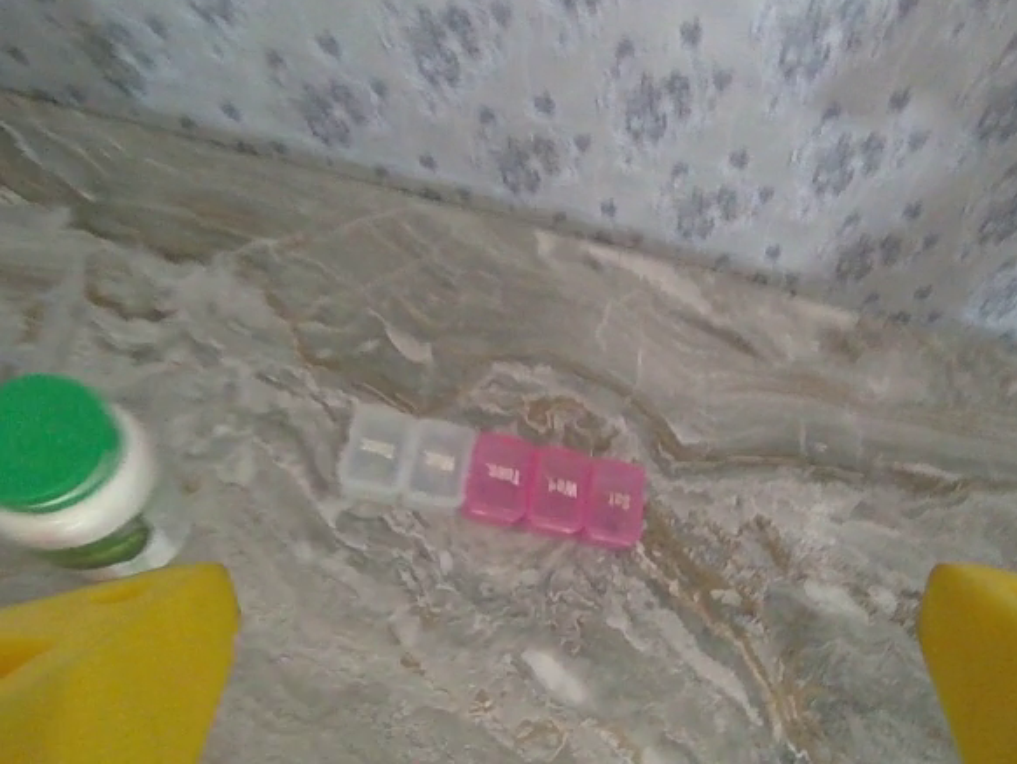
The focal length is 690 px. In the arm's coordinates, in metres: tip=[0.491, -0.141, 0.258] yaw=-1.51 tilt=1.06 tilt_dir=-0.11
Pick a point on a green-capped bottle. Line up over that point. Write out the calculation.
Green-capped bottle: pixel (63, 467)
Going straight down, the gripper lands at: (417, 732)
Offset right in the image ≈ -0.122 m
Offset up in the image ≈ 0.059 m
Image right, in the arm's axes = (cos(yaw), sin(yaw)) = (cos(-1.51), sin(-1.51)) = (0.061, -0.998)
Image up, in the arm's axes = (-sin(yaw), cos(yaw)) = (0.998, 0.061)
Move = offset right * image right + offset up * image up = -0.122 * (0.061, -0.998) + 0.059 * (0.998, 0.061) = (0.051, 0.125) m
New position = tip + move = (0.491, -0.141) + (0.051, 0.125) = (0.542, -0.016) m
Length of the move = sqrt(0.051^2 + 0.125^2) = 0.135 m
Lined up to begin with (within 0.02 m)? 0.135 >= 0.02, so no
